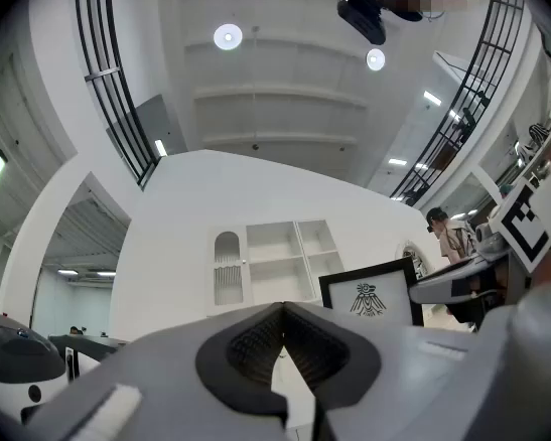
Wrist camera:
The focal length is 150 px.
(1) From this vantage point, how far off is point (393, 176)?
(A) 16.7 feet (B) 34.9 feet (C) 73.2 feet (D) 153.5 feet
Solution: A
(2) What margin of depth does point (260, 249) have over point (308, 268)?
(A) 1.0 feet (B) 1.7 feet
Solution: A
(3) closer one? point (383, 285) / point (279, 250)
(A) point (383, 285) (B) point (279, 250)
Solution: A
